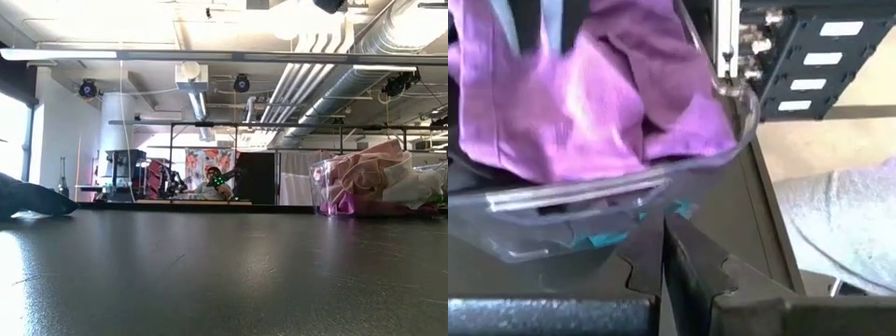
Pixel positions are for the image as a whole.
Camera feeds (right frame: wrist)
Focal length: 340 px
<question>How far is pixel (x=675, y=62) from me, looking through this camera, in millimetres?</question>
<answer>152</answer>
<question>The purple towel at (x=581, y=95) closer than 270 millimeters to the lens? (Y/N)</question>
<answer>Y</answer>
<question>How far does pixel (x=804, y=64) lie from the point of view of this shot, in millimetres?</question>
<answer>437</answer>
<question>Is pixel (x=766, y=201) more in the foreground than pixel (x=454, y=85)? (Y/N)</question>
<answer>N</answer>
